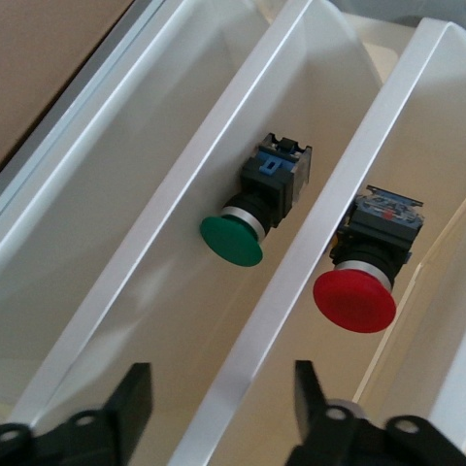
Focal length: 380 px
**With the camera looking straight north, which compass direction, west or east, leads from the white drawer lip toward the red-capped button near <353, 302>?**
east

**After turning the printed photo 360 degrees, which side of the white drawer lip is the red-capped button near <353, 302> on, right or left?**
right

